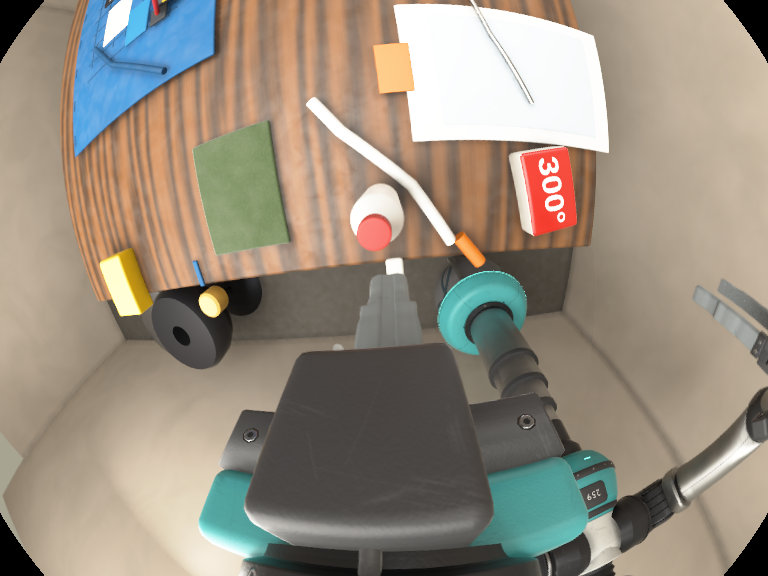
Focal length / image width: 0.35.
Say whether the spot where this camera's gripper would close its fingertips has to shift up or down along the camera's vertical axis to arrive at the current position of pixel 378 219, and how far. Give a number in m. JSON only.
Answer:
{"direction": "up", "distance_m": 0.055}

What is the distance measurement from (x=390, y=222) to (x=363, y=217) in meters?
0.026

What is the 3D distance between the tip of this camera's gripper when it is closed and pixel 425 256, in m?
0.306

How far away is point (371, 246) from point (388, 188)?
0.519ft

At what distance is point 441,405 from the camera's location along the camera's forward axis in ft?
0.118

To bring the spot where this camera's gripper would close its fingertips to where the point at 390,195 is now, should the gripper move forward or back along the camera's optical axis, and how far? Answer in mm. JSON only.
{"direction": "forward", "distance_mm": 108}

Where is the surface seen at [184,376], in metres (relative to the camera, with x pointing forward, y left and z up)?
(1.179, 1.140, -0.506)

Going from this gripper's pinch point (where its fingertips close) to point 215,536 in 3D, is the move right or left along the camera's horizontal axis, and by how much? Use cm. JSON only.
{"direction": "left", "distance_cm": 3.8}

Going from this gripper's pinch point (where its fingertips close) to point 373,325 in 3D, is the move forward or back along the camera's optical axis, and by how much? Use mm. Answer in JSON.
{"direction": "back", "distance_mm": 55}

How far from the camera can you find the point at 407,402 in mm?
37

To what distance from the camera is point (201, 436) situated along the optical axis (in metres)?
0.829

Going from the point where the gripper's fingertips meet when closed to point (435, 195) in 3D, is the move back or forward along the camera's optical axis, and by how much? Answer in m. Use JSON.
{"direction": "forward", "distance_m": 0.246}

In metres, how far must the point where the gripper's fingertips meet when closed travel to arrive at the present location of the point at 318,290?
1.202

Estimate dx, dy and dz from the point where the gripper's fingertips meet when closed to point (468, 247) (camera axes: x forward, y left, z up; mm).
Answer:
(257, -136, 66)

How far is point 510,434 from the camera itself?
0.049m

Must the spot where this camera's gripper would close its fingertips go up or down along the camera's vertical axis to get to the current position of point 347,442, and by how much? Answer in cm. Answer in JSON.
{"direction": "down", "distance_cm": 2.2}

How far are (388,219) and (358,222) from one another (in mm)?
31

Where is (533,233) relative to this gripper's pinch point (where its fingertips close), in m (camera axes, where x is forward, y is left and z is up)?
(0.221, -0.243, 0.089)

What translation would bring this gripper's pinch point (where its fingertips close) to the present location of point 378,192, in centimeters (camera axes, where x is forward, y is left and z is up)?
(10.3, 0.9, 10.0)

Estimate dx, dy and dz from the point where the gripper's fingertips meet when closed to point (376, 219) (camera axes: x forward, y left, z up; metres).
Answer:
(0.048, 0.010, 0.055)
